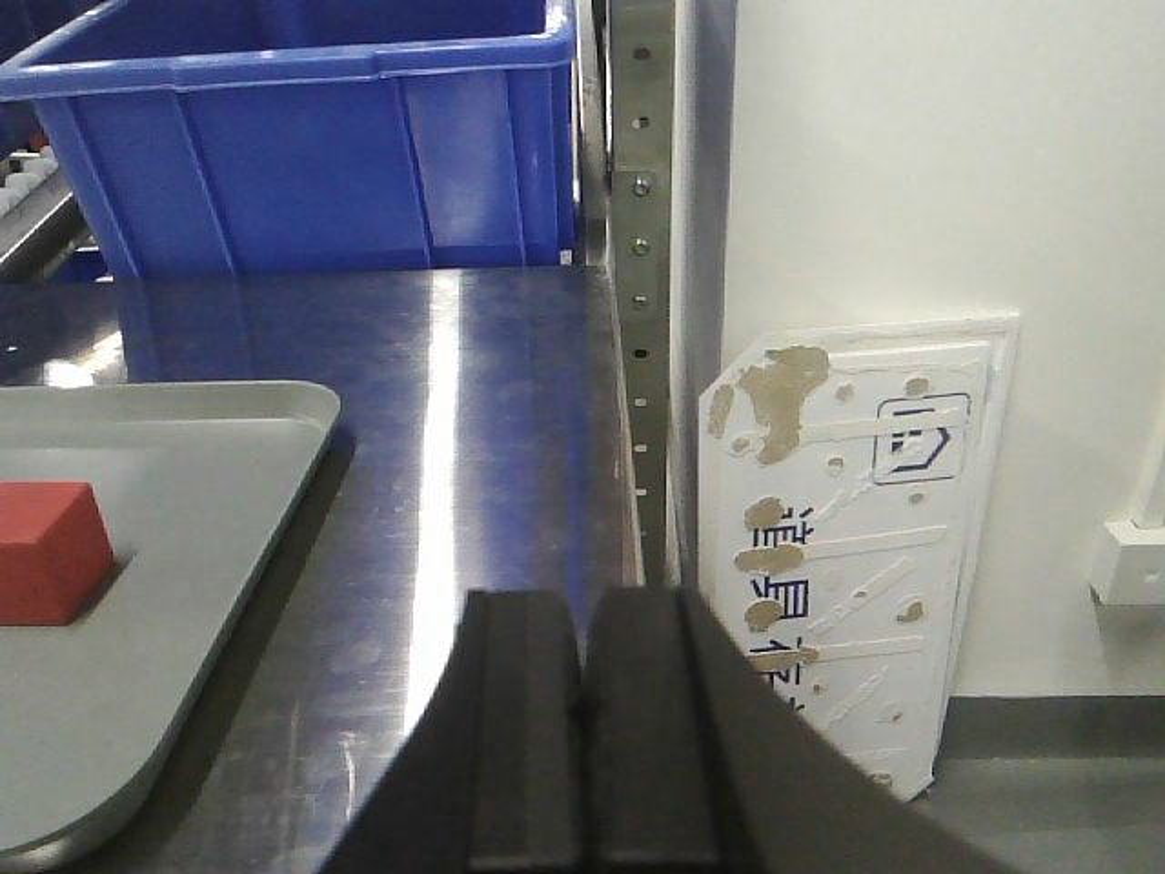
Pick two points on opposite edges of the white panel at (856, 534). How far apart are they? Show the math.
Actual size ~ 30.1 cm
Edges: (697, 504), (975, 558)
Size in pixels = sqrt((975 - 697)**2 + (558 - 504)**2) = 283 px
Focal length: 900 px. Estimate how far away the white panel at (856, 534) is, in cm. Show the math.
Distance from the camera = focal length * actual size / size in pixels = 900 * 30.1 / 283 = 95.7 cm
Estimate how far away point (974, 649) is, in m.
1.01
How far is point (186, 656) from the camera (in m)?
0.29
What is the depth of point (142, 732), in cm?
26.6
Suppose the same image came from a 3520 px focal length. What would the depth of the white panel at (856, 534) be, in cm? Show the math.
Distance from the camera = focal length * actual size / size in pixels = 3520 * 30.1 / 283 = 374.4 cm
